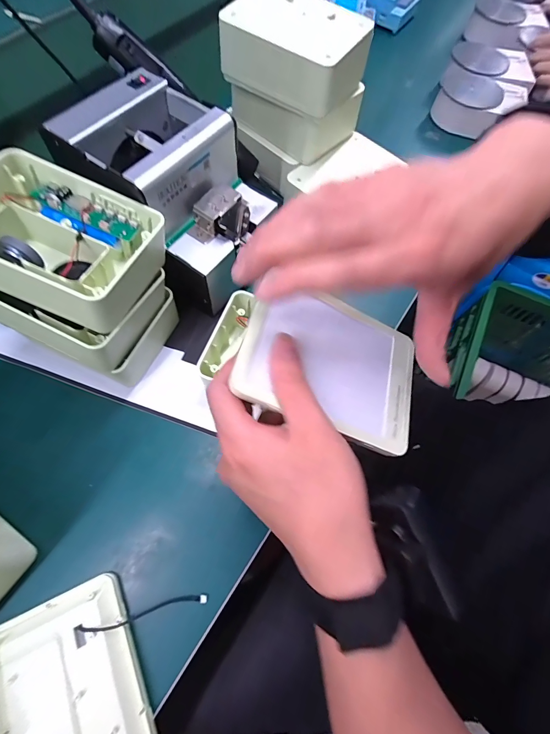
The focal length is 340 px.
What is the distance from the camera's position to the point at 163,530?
315 mm

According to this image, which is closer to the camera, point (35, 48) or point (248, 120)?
point (248, 120)

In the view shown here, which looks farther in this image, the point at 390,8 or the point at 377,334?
the point at 390,8

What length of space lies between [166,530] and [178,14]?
1324 mm

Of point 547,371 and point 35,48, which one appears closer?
point 35,48

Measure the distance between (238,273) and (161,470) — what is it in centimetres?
24.5

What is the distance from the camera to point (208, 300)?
14.33 inches

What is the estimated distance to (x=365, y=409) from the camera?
24.1cm

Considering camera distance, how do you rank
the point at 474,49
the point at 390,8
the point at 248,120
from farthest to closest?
the point at 390,8
the point at 474,49
the point at 248,120

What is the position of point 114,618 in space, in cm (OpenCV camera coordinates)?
(-12.8, 20.0, 27.2)

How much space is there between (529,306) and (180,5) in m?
1.246

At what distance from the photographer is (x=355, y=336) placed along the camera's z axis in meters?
0.255

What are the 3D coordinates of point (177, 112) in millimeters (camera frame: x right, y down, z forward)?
(-100, -263, 354)

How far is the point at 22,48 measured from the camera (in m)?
0.628

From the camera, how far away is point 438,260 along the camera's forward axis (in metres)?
0.179

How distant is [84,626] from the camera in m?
0.266

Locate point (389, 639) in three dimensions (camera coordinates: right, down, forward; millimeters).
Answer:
(56, 135, 169)

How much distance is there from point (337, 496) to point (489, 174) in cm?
19.4

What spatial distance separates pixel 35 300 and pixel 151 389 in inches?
5.27

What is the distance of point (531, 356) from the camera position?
0.989 m

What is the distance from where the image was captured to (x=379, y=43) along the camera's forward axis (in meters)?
0.670

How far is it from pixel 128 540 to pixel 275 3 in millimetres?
566

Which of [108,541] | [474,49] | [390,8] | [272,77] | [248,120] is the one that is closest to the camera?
[108,541]
